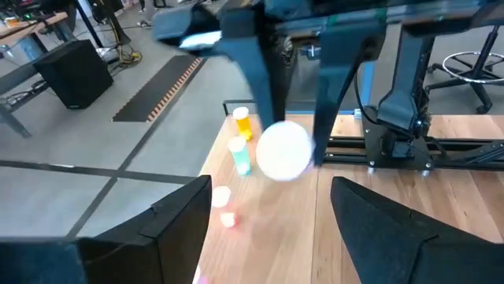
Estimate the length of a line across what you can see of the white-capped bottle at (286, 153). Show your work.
Real size ≈ 3.0 cm
Opposite edges: (264, 131), (303, 170)
Size in the image = √((303 - 264)² + (170 - 131)²) = 55 px
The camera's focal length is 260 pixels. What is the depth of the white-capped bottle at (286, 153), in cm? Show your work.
Depth = focal length · real size / size in the image = 260 · 3.0 / 55 = 14.2 cm
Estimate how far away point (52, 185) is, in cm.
207.8
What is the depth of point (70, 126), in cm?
274.8
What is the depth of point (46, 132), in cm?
272.7
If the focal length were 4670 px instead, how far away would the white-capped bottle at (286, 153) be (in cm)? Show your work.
Depth = focal length · real size / size in the image = 4670 · 3.0 / 55 = 254.7 cm
